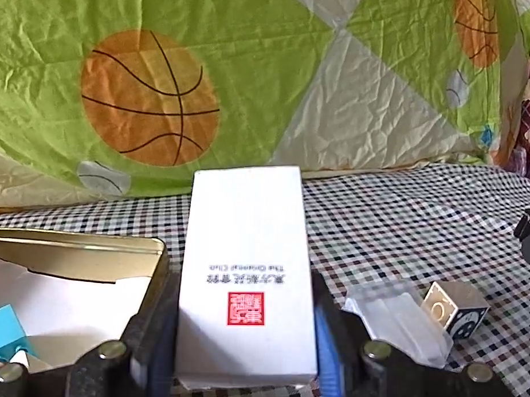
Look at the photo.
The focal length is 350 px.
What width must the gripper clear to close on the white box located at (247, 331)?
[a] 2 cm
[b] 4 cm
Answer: [b]
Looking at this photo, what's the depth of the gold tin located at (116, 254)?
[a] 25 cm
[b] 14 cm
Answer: [a]
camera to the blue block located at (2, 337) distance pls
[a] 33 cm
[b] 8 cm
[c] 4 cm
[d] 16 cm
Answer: [d]
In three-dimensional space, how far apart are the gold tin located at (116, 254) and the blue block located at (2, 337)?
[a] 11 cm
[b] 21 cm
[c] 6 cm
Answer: [a]
